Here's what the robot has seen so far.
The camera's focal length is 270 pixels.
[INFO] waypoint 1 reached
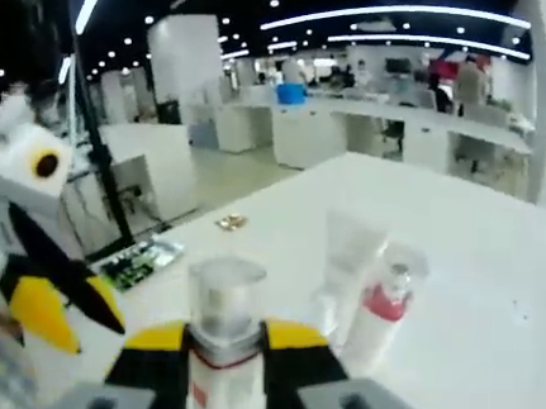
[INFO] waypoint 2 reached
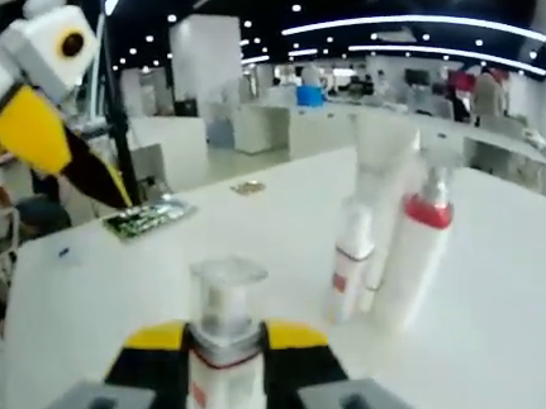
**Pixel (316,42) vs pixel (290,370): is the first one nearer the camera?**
No

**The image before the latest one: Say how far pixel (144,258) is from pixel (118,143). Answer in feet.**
5.6

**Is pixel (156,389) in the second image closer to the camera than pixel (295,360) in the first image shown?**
Yes

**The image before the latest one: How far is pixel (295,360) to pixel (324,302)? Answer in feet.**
0.5

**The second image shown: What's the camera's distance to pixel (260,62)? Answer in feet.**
16.5

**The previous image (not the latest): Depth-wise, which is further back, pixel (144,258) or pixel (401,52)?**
pixel (401,52)

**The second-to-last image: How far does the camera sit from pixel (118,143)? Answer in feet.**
5.8

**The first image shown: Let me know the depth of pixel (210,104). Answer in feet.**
12.9

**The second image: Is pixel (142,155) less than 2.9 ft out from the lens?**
No

